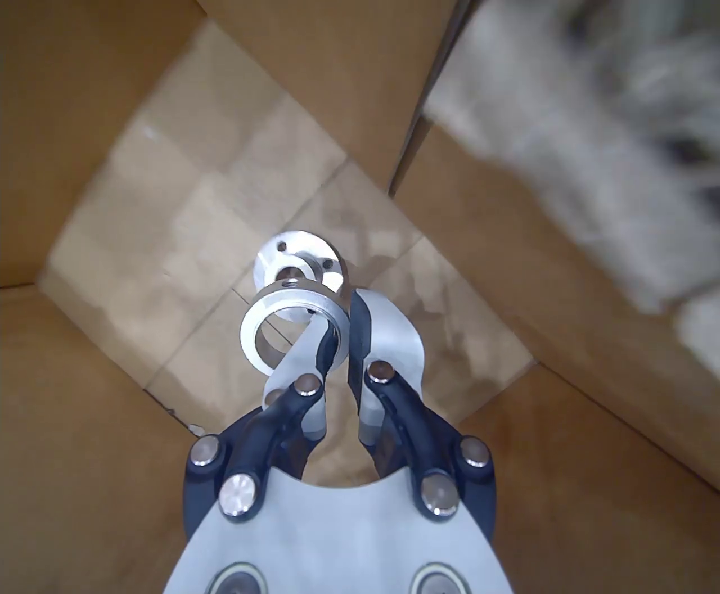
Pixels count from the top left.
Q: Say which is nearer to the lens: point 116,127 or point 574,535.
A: point 574,535
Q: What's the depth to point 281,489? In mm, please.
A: 66 millimeters
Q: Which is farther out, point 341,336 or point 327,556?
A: point 341,336
